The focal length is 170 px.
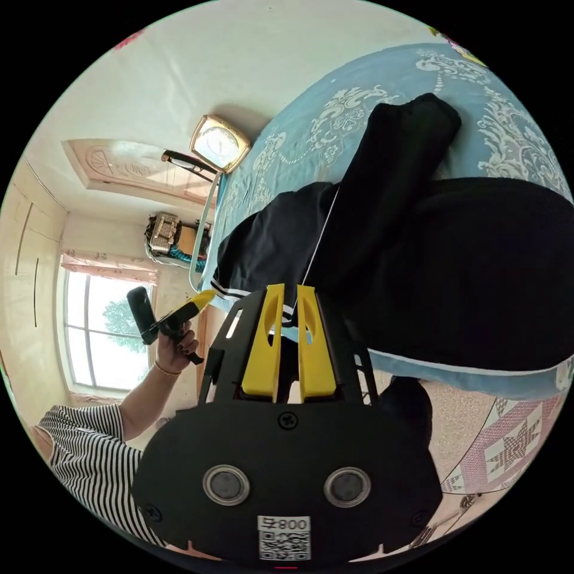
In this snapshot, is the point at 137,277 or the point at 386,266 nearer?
the point at 386,266

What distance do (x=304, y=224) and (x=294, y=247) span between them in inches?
2.21

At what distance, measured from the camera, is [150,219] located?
1.98m

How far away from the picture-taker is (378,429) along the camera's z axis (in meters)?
0.04

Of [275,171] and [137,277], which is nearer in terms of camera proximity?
[275,171]

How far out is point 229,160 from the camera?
978 mm

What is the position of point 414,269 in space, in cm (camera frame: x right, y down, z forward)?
(15.7, -3.0, 17.6)

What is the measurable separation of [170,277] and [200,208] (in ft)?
5.09

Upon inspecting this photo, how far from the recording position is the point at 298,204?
1.196ft

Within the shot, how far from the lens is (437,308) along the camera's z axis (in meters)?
0.15

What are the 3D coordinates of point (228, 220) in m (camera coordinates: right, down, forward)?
(-0.353, -0.421, 0.889)

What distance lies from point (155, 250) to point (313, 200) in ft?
9.43

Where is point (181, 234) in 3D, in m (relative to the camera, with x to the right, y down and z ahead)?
(-1.746, -0.956, 2.318)

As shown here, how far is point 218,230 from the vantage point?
1003mm

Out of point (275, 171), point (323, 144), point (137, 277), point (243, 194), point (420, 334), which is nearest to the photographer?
point (420, 334)

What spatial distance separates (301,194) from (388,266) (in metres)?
0.28

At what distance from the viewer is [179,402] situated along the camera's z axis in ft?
9.17

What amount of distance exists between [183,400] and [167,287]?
249.6 cm

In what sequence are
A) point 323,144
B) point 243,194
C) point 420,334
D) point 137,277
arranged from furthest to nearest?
point 137,277 > point 243,194 > point 323,144 > point 420,334

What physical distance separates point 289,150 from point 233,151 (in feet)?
2.38

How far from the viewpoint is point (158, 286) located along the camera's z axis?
271.3 cm

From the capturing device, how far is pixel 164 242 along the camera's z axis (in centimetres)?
207.6

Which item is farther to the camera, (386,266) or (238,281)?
(238,281)
